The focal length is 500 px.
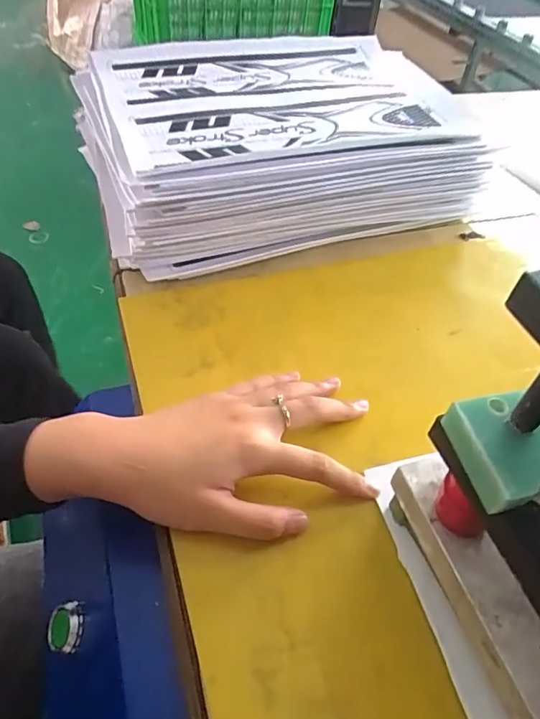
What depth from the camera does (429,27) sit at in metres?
2.26

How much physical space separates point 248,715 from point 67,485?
0.14 m

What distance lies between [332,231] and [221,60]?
216 millimetres

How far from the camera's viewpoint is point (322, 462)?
0.927ft

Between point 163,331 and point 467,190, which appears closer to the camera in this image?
point 163,331

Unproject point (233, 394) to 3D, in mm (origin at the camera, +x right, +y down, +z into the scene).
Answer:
(-24, 23, 322)

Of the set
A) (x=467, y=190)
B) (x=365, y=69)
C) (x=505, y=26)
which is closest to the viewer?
(x=467, y=190)

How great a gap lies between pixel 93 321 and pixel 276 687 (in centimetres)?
170.6

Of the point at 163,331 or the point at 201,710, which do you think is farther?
the point at 163,331

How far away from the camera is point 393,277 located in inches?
17.16

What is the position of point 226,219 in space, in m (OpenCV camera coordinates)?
(-0.034, -0.108, 0.383)

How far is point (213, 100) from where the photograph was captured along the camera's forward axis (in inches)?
17.63

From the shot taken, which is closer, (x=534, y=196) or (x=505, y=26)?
(x=534, y=196)

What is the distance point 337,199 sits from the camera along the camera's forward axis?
16.06 inches

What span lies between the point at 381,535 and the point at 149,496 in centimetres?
13.4

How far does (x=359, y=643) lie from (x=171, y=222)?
295 mm

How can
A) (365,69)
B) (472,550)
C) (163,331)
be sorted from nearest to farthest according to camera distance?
(472,550)
(163,331)
(365,69)

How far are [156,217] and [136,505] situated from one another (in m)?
0.20

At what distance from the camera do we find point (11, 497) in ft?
0.97

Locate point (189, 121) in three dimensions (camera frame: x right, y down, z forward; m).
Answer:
(-0.067, -0.200, 0.417)

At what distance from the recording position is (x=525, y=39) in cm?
204.6

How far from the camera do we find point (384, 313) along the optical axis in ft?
1.34

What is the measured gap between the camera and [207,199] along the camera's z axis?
1.174 feet
